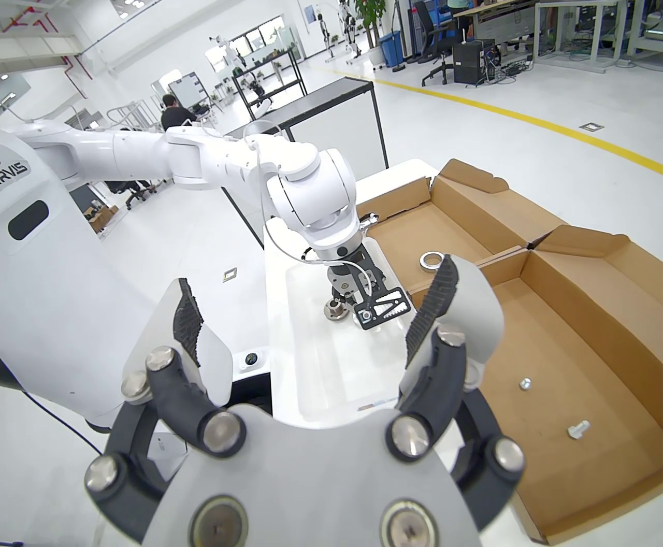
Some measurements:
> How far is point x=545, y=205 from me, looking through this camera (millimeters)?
1347 mm
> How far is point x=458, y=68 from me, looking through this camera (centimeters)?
298.9 cm
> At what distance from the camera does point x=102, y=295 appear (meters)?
0.377 m
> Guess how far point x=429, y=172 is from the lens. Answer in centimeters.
76.3 cm
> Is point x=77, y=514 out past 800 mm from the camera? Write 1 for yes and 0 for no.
1
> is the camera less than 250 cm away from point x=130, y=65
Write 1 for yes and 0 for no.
0
